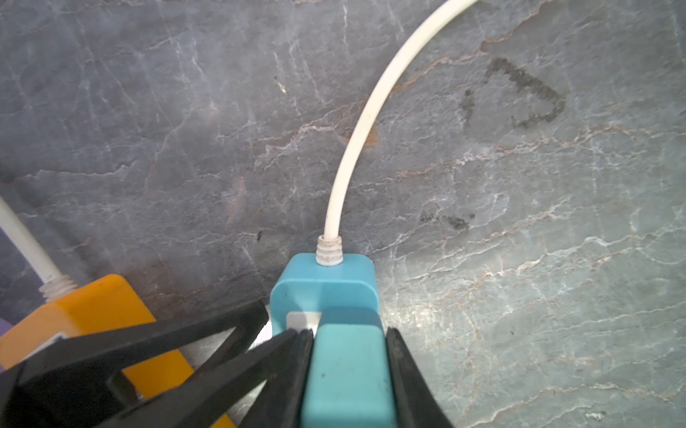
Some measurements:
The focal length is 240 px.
**Question:** Can you measure the point at column 486, row 127 to the point at column 283, row 232 (centimeters)? Return JSON.
**Answer:** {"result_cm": 11.9}

**Question:** Compute the depth of the point at column 330, row 310 in camera coordinates. I need it in centimeters. Return JSON.
**Answer:** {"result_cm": 10.3}

**Question:** The point at column 283, row 232 — depth (centimeters)? Return JSON.
**Answer:** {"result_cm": 13.5}

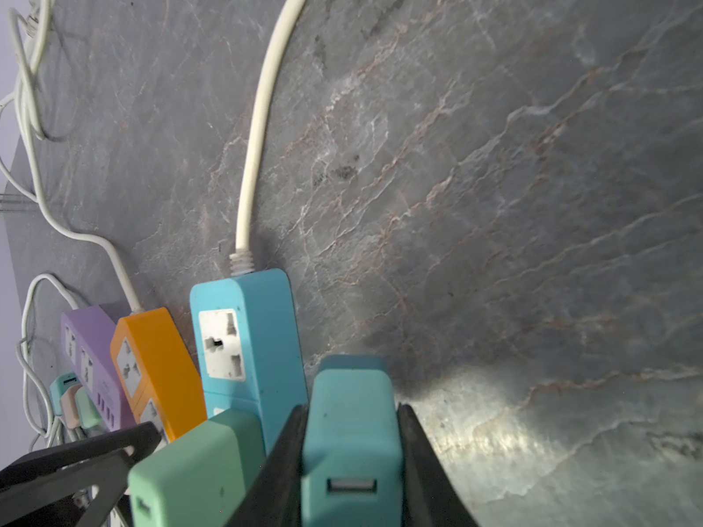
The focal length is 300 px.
**Question:** Can you measure the point at column 576, row 365 to the point at column 484, row 405 (centimeters)? Return JSON.
**Answer:** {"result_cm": 3.4}

**Question:** Compute the depth of the point at column 555, row 410 in camera coordinates. I need it in centimeters. Return JSON.
**Answer:** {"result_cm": 10.2}

**Question:** The point at column 112, row 39 — depth (centimeters)? Return JSON.
**Answer:** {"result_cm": 26.0}

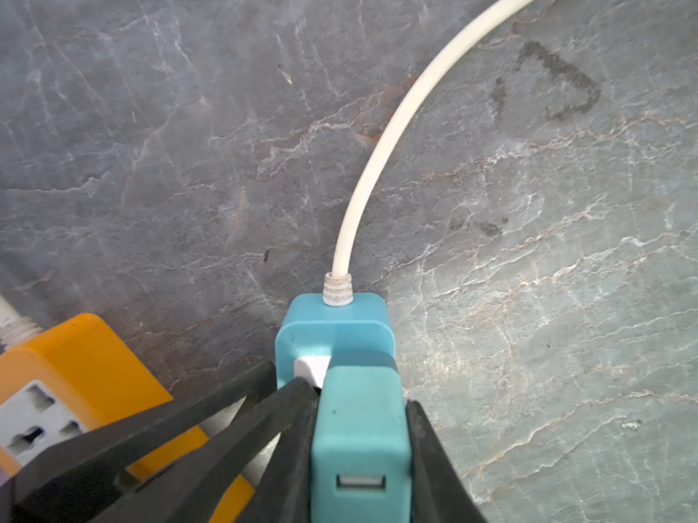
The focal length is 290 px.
**Question:** Can you measure the point at column 668, row 325 to the point at column 621, row 358 (centimeters)? Return JSON.
**Answer:** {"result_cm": 2.9}

**Question:** Compute the depth of the point at column 442, row 357 in camera coordinates. I need it in centimeters. Return JSON.
**Answer:** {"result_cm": 15.5}

**Question:** The point at column 572, row 390 — depth (centimeters)? Return JSON.
**Answer:** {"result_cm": 15.9}

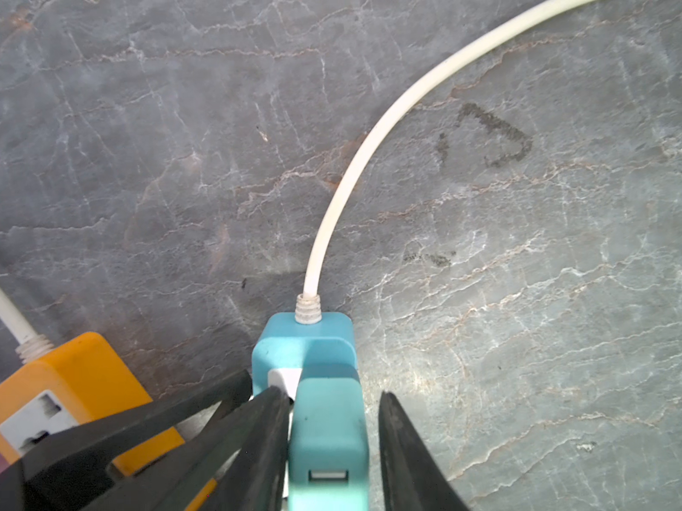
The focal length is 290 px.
**Question:** Can you measure the point at column 368, row 34 to the point at column 500, row 203 (centimeters)? Return JSON.
**Answer:** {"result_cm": 10.7}

**Question:** Compute the depth of the point at column 368, row 34 in camera coordinates. I need it in centimeters. Return JSON.
**Answer:** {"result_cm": 14.3}

**Question:** The point at column 239, row 434 — depth (centimeters)? Return JSON.
**Answer:** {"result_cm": 11.2}

